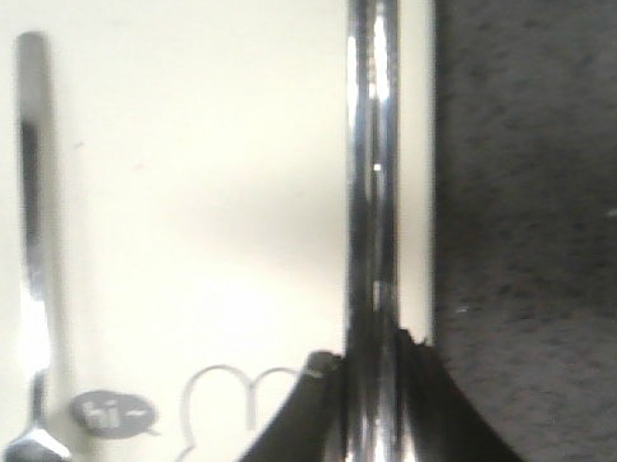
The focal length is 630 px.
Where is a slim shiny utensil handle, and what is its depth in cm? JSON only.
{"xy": [32, 56], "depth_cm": 21.6}
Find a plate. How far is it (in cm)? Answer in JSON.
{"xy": [201, 61], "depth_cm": 21.3}
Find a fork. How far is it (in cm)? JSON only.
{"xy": [36, 458], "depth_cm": 21.6}
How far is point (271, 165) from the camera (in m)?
0.215
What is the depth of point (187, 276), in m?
0.221
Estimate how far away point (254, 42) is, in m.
0.212
